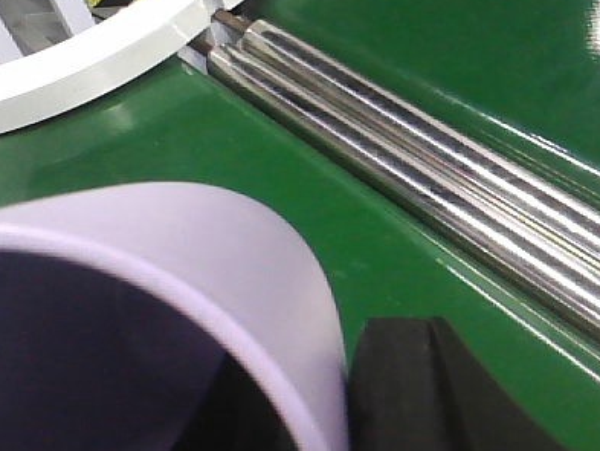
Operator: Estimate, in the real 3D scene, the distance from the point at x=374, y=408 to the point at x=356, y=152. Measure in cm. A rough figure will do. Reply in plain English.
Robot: Approximately 44cm.
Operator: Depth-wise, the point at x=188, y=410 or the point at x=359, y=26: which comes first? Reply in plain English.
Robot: The point at x=188, y=410 is closer.
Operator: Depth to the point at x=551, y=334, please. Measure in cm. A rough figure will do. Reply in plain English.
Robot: Around 42cm.
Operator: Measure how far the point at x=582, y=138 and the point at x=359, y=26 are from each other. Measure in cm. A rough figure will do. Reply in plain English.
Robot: Roughly 20cm.
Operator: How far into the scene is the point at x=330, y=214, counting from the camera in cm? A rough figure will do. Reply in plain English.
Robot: Estimated at 49cm.
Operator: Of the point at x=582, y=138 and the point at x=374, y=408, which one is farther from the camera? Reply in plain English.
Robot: I think the point at x=582, y=138.
